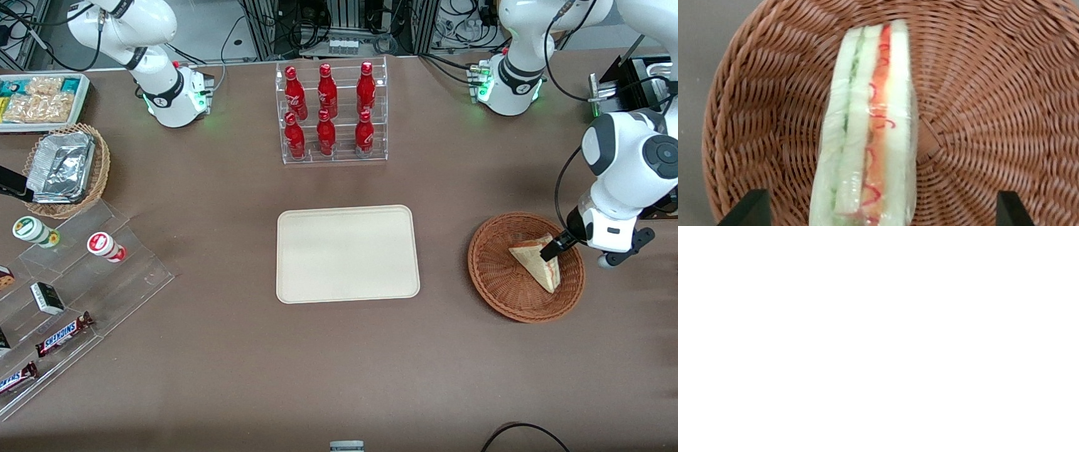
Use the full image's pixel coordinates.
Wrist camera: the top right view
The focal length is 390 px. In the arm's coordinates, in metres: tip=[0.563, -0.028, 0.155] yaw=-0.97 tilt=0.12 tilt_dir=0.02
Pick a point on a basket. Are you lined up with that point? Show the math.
Basket: at (1011, 58)
Going straight down, the gripper lands at: (886, 168)
Offset right in the picture ~ 0.100 m
Offset up in the picture ~ 0.054 m
Picture right, in the arm's axes = (cos(yaw), sin(yaw)) = (cos(-0.97), sin(-0.97)) = (0.565, -0.825)
Picture up, in the arm's axes = (-sin(yaw), cos(yaw)) = (0.825, 0.565)
Move = offset right * picture right + offset up * picture up = 0.100 * (0.565, -0.825) + 0.054 * (0.825, 0.565) = (0.101, -0.052) m
Goal = tip + move = (0.563, -0.028) + (0.101, -0.052) = (0.664, -0.080) m
Distance to move = sqrt(0.101**2 + (-0.052)**2) = 0.114 m
Lined up (within 0.02 m)? 0.114 >= 0.02, so no
